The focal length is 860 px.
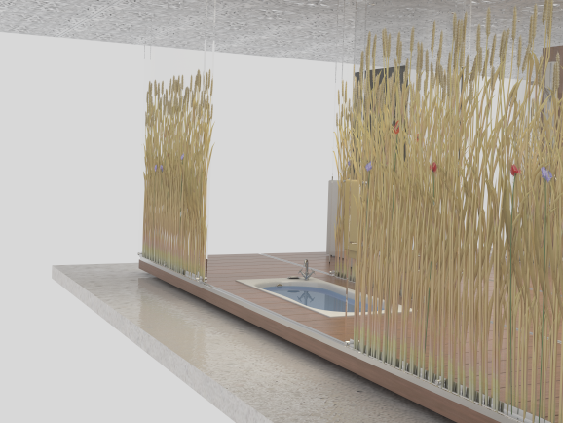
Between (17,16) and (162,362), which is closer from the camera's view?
(162,362)

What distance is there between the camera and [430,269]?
13.2ft

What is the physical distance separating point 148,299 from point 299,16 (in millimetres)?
4868

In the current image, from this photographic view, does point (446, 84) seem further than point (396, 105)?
No

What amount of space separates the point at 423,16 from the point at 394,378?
5.89ft

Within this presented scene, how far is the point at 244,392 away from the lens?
14.7 ft

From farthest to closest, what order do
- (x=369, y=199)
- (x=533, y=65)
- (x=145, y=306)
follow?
1. (x=145, y=306)
2. (x=369, y=199)
3. (x=533, y=65)

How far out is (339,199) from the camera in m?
7.49

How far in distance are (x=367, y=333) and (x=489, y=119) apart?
1.47 m

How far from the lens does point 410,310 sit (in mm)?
4181

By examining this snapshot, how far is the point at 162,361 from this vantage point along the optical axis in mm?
5580

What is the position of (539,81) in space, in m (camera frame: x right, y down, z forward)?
(1.01, -0.51, 3.32)

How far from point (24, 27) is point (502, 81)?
10.6 meters

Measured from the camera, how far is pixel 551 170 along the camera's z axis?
10.7 ft

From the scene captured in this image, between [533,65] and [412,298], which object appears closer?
[533,65]

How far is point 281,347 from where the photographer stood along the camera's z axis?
553 centimetres

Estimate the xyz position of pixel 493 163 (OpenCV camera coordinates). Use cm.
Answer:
(89, -20, 359)

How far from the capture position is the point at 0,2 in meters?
10.6

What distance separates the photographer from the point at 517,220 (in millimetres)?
3446

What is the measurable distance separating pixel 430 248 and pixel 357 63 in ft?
3.90

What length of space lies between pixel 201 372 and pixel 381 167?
1547 millimetres

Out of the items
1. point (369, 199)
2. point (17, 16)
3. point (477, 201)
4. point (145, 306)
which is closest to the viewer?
point (477, 201)

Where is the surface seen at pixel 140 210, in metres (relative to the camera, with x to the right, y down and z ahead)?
(-1.38, -0.02, 8.62)
